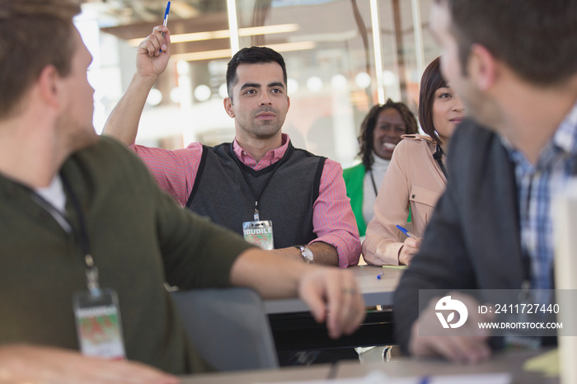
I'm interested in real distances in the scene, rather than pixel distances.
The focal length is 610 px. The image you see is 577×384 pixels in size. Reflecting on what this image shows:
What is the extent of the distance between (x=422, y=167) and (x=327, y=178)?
44cm

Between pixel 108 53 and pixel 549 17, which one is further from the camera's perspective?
pixel 108 53

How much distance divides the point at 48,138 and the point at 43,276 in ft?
0.94

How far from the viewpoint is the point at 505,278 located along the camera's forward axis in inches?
48.6

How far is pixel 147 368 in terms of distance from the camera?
1006mm

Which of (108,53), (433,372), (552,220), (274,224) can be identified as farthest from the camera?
(108,53)

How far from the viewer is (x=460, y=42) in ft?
3.94

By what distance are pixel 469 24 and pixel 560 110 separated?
0.24m

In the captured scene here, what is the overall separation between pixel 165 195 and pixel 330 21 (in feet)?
16.5

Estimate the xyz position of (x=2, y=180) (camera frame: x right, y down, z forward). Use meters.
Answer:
(-0.57, -0.02, 1.21)

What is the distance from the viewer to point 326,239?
106 inches

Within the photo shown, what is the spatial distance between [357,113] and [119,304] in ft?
17.2

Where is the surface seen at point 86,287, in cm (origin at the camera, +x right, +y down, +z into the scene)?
(-40, 19, 122)

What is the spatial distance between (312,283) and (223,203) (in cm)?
158

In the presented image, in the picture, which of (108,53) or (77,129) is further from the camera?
(108,53)

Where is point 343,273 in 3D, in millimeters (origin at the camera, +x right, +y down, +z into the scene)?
(116, 173, 1291)

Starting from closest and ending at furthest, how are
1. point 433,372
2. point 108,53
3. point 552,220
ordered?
point 433,372 < point 552,220 < point 108,53

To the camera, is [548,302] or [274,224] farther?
[274,224]

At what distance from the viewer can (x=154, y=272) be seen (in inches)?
52.9

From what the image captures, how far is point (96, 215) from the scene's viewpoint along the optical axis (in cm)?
130

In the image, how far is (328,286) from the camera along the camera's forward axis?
1263 millimetres

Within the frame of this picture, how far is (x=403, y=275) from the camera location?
138 cm

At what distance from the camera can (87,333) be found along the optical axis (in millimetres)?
1146
